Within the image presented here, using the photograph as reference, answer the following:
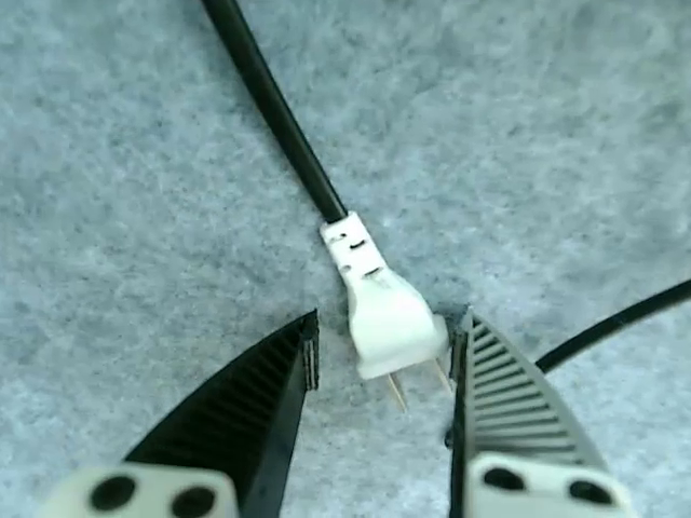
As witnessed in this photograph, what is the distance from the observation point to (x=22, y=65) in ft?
0.32

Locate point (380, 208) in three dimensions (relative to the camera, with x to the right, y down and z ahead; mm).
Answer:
(8, -11, 109)

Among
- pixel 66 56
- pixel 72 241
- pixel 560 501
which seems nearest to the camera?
pixel 560 501

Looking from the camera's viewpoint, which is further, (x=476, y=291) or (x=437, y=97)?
(x=476, y=291)

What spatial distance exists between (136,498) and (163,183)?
0.07m

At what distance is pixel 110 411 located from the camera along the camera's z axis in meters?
0.15

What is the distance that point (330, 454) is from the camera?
15.3 centimetres

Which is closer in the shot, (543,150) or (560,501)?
(560,501)

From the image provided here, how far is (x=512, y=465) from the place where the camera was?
3.03 inches

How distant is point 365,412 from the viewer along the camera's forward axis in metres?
0.14

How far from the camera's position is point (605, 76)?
0.306 feet

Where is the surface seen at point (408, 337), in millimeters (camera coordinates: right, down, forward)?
(15, 19, 116)

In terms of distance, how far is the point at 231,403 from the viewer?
0.314ft

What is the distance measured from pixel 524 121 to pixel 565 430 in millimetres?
59

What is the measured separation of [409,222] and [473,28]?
4.1cm

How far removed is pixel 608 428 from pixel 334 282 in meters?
0.09

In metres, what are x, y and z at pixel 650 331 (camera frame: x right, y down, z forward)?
(0.076, 0.018, 0.123)

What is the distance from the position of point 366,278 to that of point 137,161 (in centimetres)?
5.6

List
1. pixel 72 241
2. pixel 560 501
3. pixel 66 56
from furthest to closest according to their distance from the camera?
1. pixel 72 241
2. pixel 66 56
3. pixel 560 501

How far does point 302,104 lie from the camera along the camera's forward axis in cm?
9.8

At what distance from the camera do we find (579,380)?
132 mm

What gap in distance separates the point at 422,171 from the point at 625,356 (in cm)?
7.5

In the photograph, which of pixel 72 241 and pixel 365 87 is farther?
pixel 72 241
